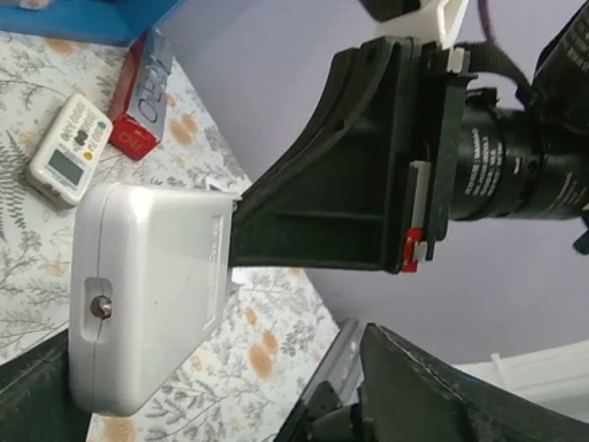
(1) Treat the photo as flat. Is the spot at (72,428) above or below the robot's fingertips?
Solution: Below.
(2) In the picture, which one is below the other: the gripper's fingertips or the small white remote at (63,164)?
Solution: The gripper's fingertips.
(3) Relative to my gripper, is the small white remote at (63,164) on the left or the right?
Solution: Left.
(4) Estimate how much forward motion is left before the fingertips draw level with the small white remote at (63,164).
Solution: About 264 mm.
